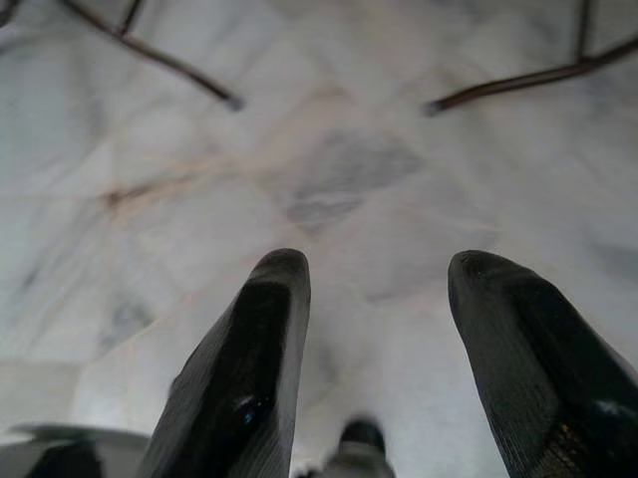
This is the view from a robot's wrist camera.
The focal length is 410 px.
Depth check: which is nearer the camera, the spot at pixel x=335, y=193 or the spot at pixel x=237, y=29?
the spot at pixel x=335, y=193
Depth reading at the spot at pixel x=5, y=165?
0.886m
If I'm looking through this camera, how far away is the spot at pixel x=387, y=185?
0.781m
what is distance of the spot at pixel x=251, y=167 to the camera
0.814m
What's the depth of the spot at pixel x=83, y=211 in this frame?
0.831m
